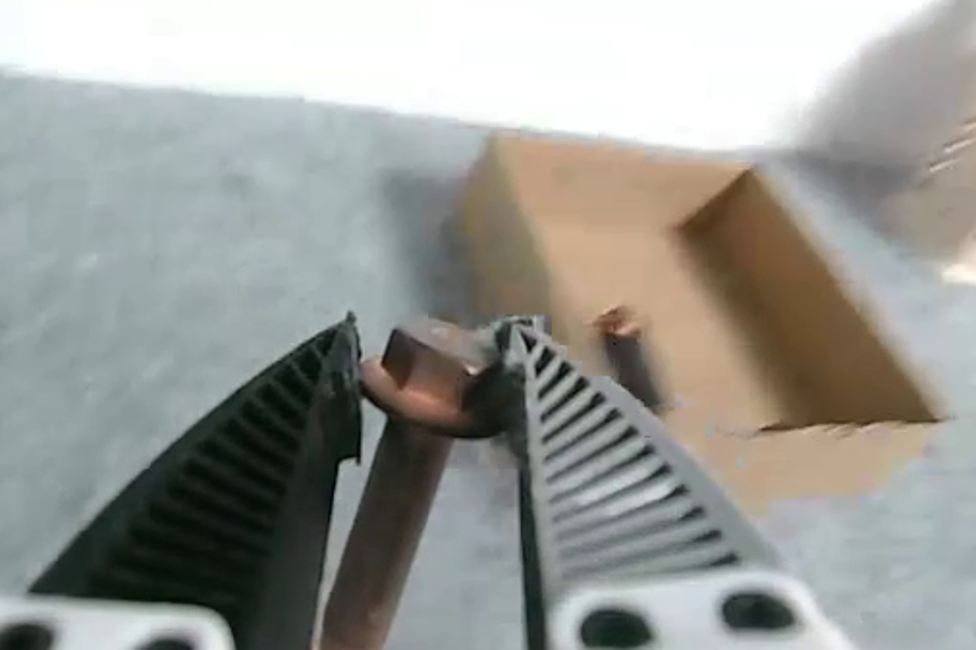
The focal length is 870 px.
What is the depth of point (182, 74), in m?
0.438
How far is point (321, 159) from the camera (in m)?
0.434
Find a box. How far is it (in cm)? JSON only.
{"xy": [795, 400], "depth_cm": 41.2}
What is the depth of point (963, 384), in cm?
47.0
